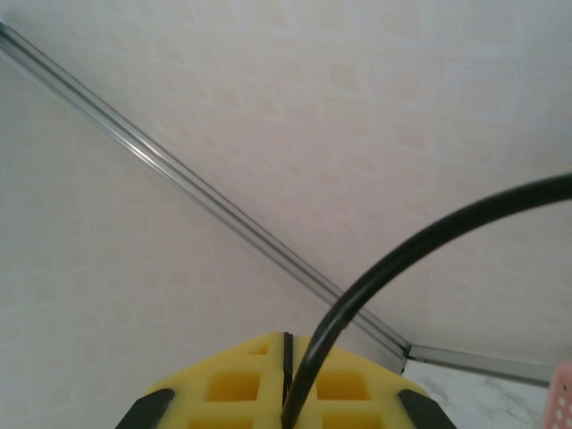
sensor-to-point at 88,126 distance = 61.0 centimeters
camera depth of the point at 140,33 = 36.1 centimeters
camera range to the point at 434,165 = 29.4 centimeters
range to the point at 314,25 = 24.4 centimeters
measured depth of the point at 98,409 = 52.8 centimeters
the point at 100,352 distance to camera = 54.5 centimeters
the point at 4,144 distance from lens = 55.4 centimeters
